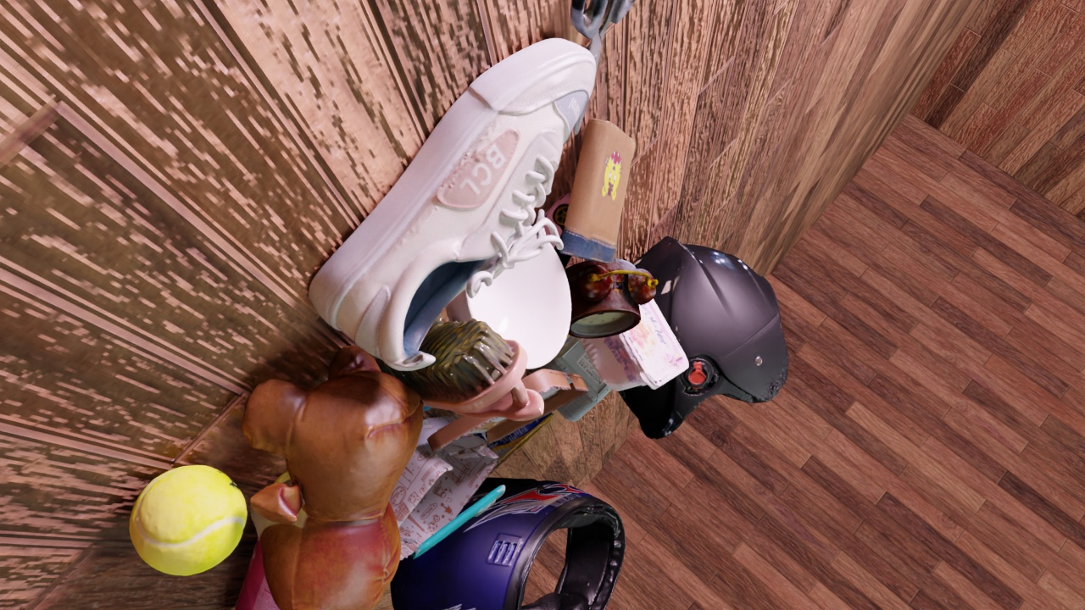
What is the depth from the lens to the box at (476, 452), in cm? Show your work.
Edges: (400, 558), (584, 382)
Physical size parallel to the image plane ≈ 25.9 cm
Size in pixels = √((584 - 400)² + (558 - 382)²) = 255 px
Focal length ≈ 780 px
Distance = focal length × physical size / size in pixels = 780 × 25.9 / 255 = 79.2 cm
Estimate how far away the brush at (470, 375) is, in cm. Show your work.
Edges: (377, 361), (540, 393)
Physical size parallel to the image plane ≈ 11.4 cm
Size in pixels = √((540 - 377)² + (393 - 361)²) = 166 px
Distance = focal length × physical size / size in pixels = 780 × 11.4 / 166 = 53.6 cm
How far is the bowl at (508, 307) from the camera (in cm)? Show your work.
Edges: (450, 318), (558, 253)
Physical size parallel to the image plane ≈ 10.1 cm
Size in pixels = √((558 - 450)² + (318 - 253)²) = 126 px
Distance = focal length × physical size / size in pixels = 780 × 10.1 / 126 = 62.5 cm
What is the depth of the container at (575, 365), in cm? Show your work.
Edges: (570, 337), (574, 421)
Physical size parallel to the image plane ≈ 10.7 cm
Size in pixels = √((574 - 570)² + (421 - 337)²) = 84 px
Distance = focal length × physical size / size in pixels = 780 × 10.7 / 84 = 99.4 cm
